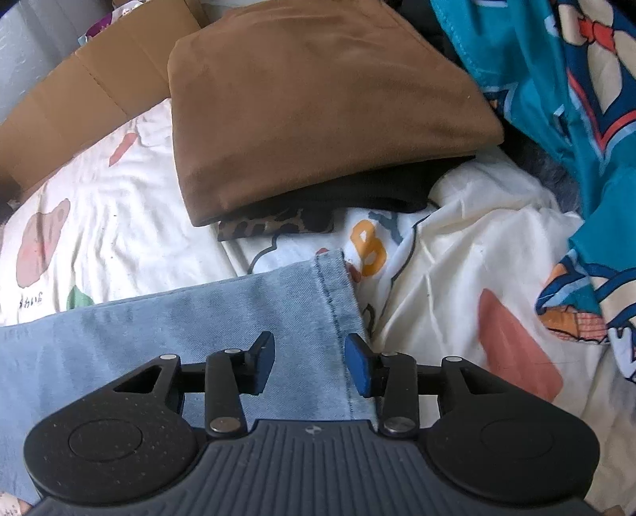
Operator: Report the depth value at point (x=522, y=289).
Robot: The range from the camera to point (x=522, y=289) is 0.183 m.
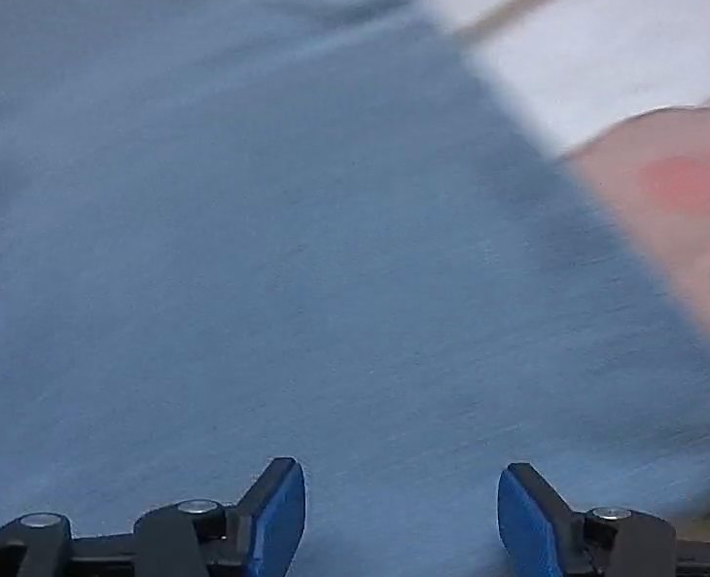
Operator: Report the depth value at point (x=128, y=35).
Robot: The range from the camera to point (x=128, y=35) is 0.341 m.
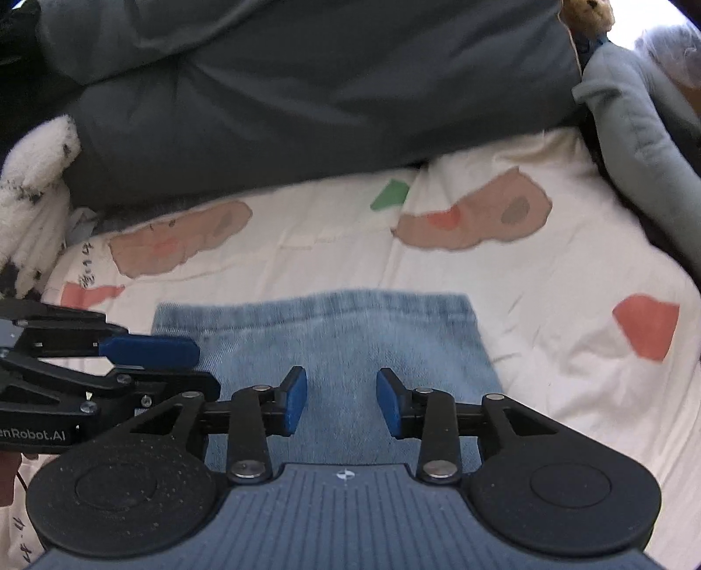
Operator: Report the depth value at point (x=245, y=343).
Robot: The range from the camera to point (x=245, y=343) is 0.158 m.
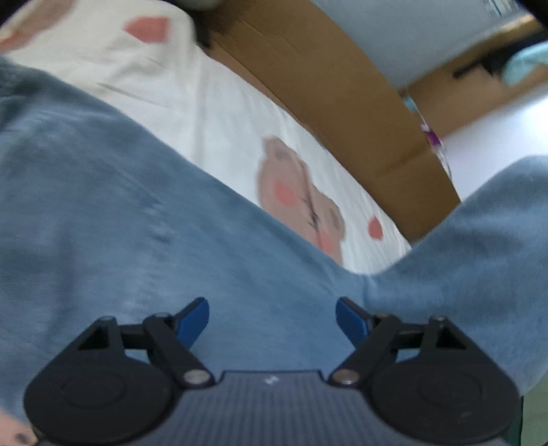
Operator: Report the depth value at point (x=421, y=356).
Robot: The range from the camera to point (x=421, y=356) is 0.062 m.
